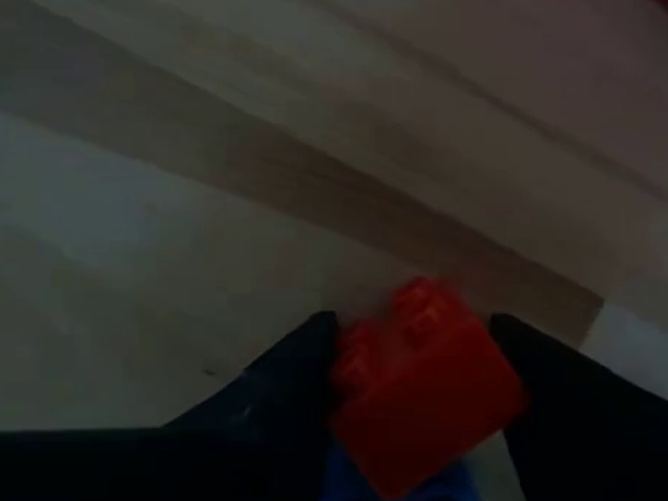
distance camera to the red block at (422, 381) (mm) = 75
range to the spot at pixel (227, 352) (mm) = 110
estimated depth of the spot at pixel (183, 180) (mm) = 103
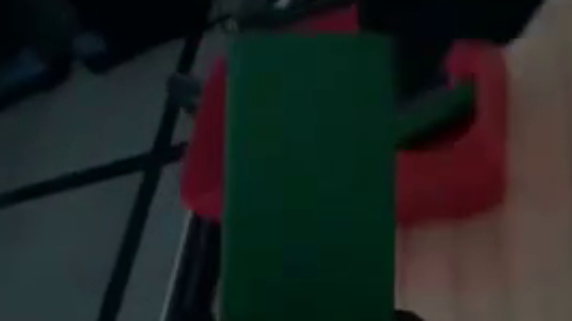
distance camera to the red bin at (446, 155) (mm) = 337
range to the long green block at (305, 281) (mm) = 96
estimated depth of the spot at pixel (16, 309) (mm) = 2019
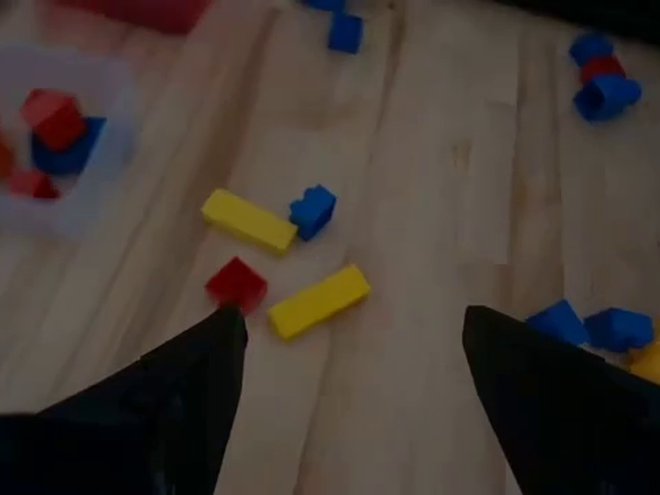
distance camera to the small red cube at (238, 283) (mm) = 308
range to the small blue block at (312, 208) (mm) = 334
estimated depth of the spot at pixel (244, 101) (mm) = 412
